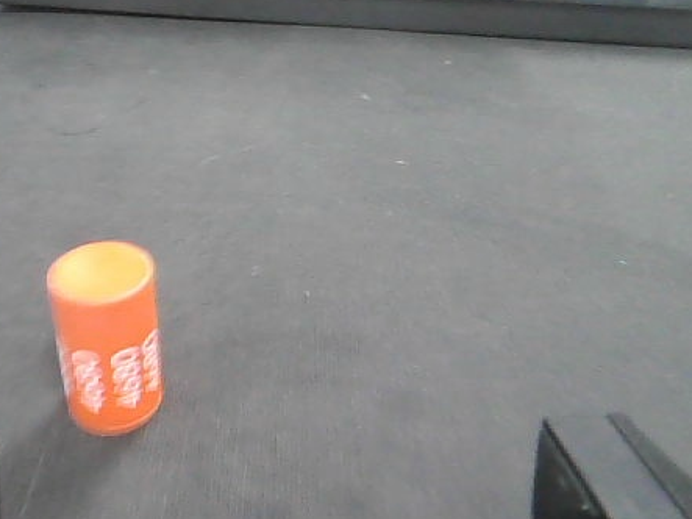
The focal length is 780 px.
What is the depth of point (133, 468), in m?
0.345
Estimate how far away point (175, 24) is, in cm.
80.5
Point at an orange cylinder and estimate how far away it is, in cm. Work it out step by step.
Pixel: (100, 285)
Endpoints: (98, 242), (112, 434)
Apparent size = sqrt((112 - 98)^2 + (434 - 242)^2) = 193 px
Physical size ≈ 8.9 cm
Depth = focal length * physical size / apparent size = 780 * 8.9 / 193 = 36.0 cm
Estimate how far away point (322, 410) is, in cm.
38.0
